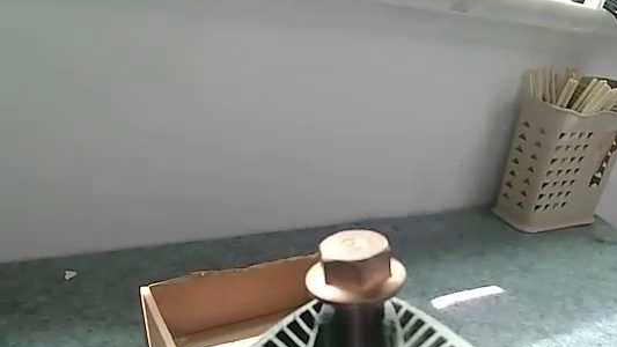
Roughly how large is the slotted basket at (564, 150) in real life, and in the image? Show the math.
Physical size ≈ 15.6 cm
Edge pixels: (544, 231), (577, 112)
Size in the image = sqrt((577 - 544)^2 + (231 - 112)^2) = 123 px
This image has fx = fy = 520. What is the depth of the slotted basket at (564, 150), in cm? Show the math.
Depth = focal length * physical size / size in the image = 520 * 15.6 / 123 = 66.0 cm
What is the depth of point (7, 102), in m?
0.379
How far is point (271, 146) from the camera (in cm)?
50.5
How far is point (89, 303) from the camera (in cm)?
40.3
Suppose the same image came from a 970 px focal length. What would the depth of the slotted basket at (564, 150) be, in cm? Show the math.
Depth = focal length * physical size / size in the image = 970 * 15.6 / 123 = 123.0 cm
